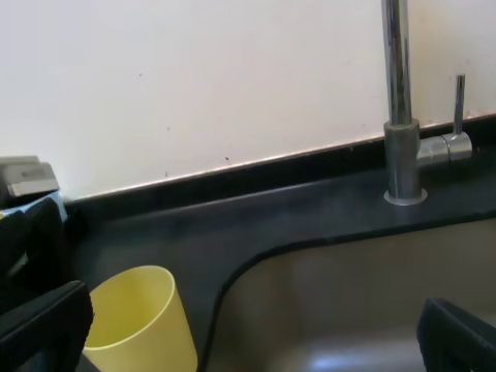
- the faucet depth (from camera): 37 cm
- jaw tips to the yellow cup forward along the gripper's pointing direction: 7 cm
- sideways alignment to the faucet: right: 16 cm
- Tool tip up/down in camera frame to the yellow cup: down
